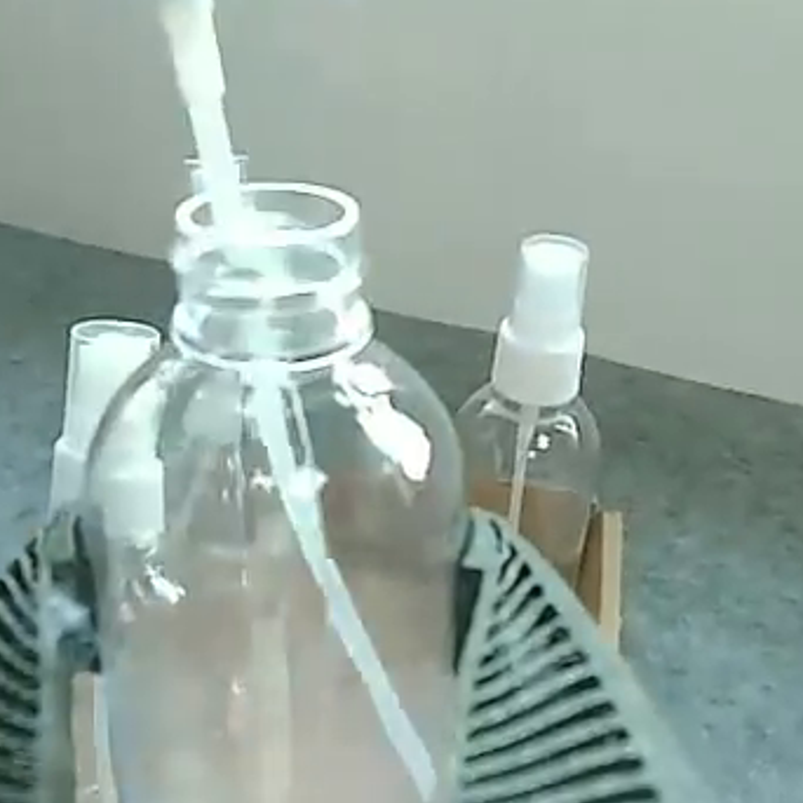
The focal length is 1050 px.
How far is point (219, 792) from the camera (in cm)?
11.8
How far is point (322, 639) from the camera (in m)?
0.111
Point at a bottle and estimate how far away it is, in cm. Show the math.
Pixel: (278, 621)
Edges: (85, 540), (459, 540)
Span in pixels = 459 - 85 = 374 px
Real span: about 4.0 cm
Depth = focal length * real span / span in pixels = 1050 * 4.0 / 374 = 11.2 cm
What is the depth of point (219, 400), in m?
0.106
